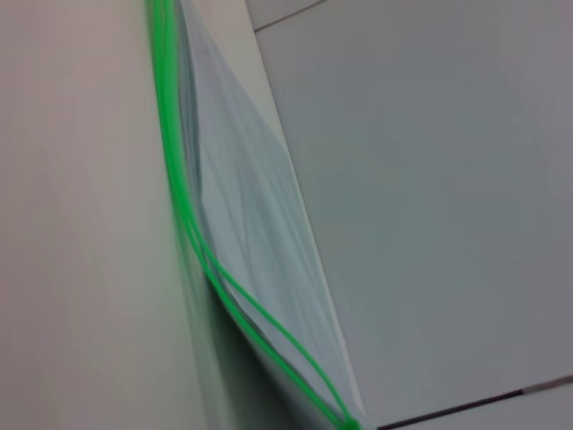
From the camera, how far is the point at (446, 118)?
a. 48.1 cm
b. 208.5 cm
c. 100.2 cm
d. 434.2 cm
a.
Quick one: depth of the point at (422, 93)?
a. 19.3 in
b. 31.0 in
a.
